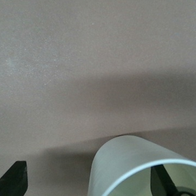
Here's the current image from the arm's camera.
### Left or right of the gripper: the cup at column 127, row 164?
Right

